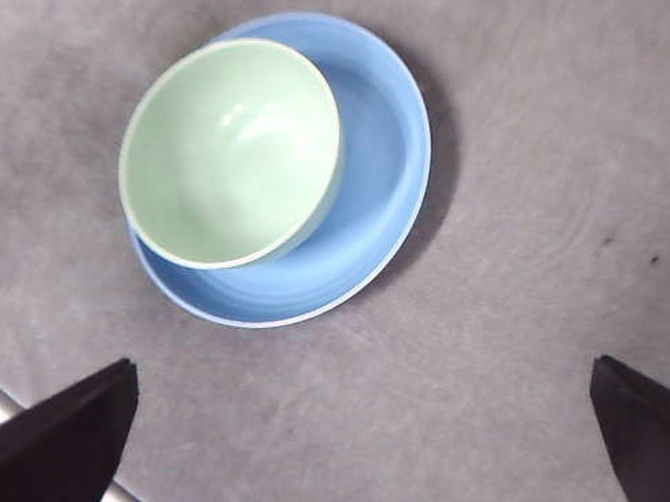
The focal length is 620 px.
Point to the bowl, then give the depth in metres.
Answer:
(231, 150), 0.410 metres

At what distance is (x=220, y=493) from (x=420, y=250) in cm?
18.2

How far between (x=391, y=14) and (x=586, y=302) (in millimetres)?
225

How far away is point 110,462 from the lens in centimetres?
11.5

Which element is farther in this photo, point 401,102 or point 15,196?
point 15,196

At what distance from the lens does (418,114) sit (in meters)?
0.37

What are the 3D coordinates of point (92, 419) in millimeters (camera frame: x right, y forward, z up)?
(-41, 108, -28)

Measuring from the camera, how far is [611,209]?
0.33 meters

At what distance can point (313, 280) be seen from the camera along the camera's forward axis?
37.5cm

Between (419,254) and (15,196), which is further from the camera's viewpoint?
(15,196)

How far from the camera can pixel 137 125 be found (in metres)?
0.38

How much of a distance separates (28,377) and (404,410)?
10.24 inches

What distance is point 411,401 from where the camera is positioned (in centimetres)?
34.3

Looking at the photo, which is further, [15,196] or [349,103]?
[15,196]

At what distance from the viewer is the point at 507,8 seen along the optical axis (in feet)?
1.24

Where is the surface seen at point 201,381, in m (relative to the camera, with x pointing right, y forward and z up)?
(-0.082, 0.390, -0.081)

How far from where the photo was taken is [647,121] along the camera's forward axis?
33.4cm

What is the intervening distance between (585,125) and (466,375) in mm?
157
